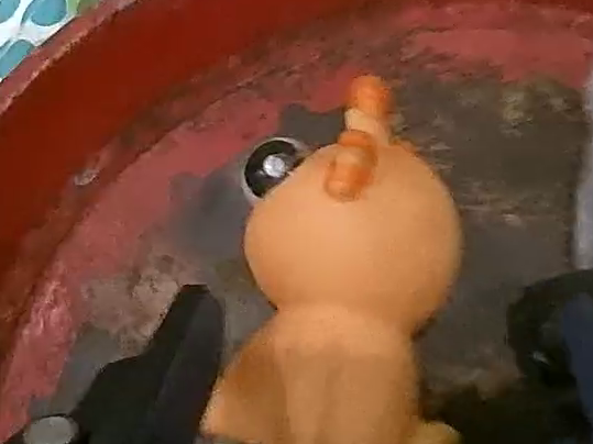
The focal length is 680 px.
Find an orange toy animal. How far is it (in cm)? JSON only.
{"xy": [354, 243], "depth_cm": 12.7}
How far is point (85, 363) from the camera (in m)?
0.160
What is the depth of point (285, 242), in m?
0.129
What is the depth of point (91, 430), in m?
0.073
